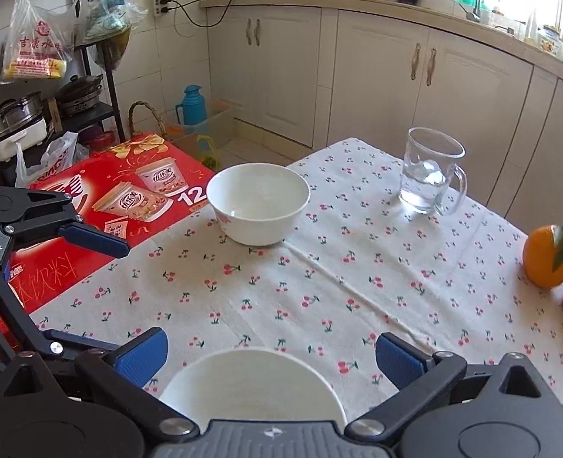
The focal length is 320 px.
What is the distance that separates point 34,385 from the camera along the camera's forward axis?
0.061 metres

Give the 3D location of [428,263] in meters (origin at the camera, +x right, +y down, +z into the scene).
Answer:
(0.171, 0.037, 0.347)

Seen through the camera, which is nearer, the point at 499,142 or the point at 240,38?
the point at 499,142

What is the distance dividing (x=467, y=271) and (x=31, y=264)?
0.572m

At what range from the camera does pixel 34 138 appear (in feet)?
2.918

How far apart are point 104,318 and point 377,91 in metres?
1.194

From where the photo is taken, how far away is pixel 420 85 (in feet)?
3.272

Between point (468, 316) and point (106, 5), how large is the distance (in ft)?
4.197

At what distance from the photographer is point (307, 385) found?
0.176 meters

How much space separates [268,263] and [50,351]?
0.235m

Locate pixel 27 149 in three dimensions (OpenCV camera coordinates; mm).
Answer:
(-926, -321, 897)

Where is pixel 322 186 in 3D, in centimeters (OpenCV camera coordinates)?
(5.7, -6.0, 44.9)

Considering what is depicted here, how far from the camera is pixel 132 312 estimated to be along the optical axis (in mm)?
280

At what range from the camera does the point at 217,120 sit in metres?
1.628

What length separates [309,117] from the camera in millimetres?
1440

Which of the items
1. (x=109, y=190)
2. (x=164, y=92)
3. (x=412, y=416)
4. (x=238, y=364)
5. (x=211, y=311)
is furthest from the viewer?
(x=164, y=92)

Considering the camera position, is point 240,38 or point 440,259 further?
point 240,38

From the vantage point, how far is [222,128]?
1.692m

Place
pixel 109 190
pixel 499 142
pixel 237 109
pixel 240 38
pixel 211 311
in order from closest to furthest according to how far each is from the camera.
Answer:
pixel 211 311, pixel 109 190, pixel 499 142, pixel 240 38, pixel 237 109

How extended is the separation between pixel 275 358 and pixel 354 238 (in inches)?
8.54

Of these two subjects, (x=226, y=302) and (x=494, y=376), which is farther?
(x=226, y=302)

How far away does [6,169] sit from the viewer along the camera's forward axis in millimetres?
860

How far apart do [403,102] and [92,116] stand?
48.14 inches
